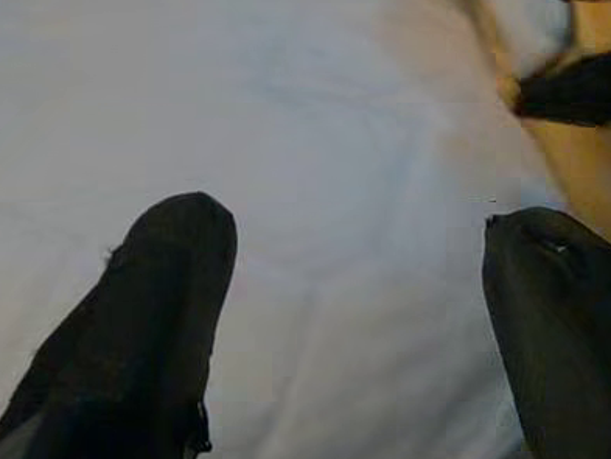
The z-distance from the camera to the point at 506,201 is 13.0 in.
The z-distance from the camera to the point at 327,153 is 13.5 in.
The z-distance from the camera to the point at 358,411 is 11.9 in.
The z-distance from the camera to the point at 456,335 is 12.4 in.
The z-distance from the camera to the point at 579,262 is 3.1 in.
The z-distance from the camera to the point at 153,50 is 16.1 in.
